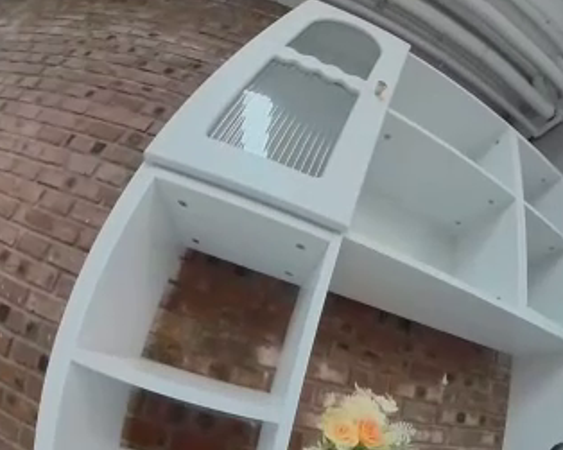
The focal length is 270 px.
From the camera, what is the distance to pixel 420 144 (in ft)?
1.788

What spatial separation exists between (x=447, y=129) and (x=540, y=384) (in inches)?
31.60

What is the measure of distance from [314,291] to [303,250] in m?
0.092

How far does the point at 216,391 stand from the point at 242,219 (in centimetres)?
22.9

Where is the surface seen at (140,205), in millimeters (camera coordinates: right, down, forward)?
(-183, -32, 373)

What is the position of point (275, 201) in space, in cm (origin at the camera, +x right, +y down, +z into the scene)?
(-0.8, -3.0, 37.4)

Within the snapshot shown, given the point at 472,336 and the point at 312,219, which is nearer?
the point at 312,219

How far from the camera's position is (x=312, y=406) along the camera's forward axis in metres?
0.515

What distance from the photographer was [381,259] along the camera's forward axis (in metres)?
0.393

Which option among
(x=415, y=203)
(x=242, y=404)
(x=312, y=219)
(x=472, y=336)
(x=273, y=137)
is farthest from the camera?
(x=415, y=203)

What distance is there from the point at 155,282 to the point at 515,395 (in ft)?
3.078

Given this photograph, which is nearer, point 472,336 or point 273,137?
point 273,137

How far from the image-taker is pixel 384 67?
0.567 meters

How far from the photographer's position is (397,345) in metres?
0.603

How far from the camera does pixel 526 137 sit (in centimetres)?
109.5

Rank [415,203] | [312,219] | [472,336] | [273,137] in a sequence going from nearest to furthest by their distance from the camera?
[312,219], [273,137], [472,336], [415,203]

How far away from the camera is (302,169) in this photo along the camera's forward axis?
40.2cm

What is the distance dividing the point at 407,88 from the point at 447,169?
11.65 inches

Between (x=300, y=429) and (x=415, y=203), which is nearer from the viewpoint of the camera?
(x=300, y=429)

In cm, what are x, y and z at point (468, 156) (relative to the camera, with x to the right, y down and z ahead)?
(56.4, -25.7, 75.0)

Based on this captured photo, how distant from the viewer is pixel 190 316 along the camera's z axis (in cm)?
58.7

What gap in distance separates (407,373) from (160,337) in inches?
23.63

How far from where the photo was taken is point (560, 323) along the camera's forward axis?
1.382 ft
